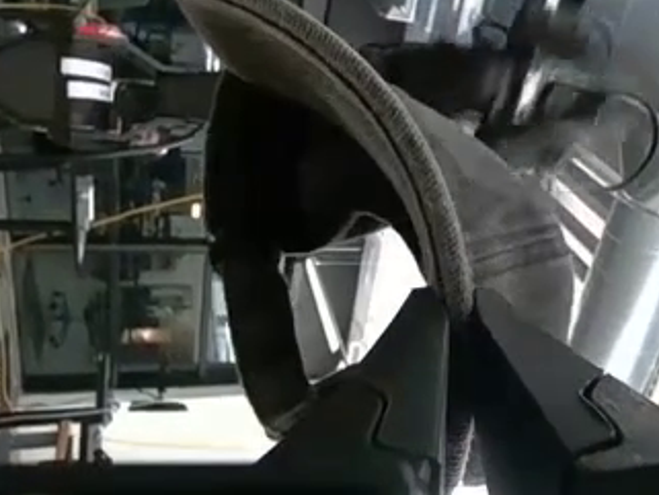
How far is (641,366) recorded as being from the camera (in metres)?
2.08

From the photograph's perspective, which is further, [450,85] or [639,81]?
[639,81]

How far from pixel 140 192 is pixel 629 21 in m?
3.64

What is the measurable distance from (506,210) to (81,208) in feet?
15.66

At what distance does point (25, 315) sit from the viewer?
4991 mm

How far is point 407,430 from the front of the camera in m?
0.06

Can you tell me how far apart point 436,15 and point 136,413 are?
122.92 inches

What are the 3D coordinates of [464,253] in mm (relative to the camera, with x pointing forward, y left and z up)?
(98, -20, -1)

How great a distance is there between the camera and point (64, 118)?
1.738 feet

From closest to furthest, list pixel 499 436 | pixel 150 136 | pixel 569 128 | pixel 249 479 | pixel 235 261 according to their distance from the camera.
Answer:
pixel 249 479
pixel 499 436
pixel 235 261
pixel 569 128
pixel 150 136

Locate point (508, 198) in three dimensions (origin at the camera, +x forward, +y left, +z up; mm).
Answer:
(124, -34, 9)

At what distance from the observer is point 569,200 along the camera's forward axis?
2764 millimetres

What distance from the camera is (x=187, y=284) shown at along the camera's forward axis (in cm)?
502.5

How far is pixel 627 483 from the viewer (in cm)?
4.9

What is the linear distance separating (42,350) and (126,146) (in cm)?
497.0

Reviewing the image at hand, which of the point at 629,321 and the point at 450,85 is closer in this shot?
the point at 450,85

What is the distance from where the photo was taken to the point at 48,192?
4707 millimetres

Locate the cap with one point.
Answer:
(347,155)
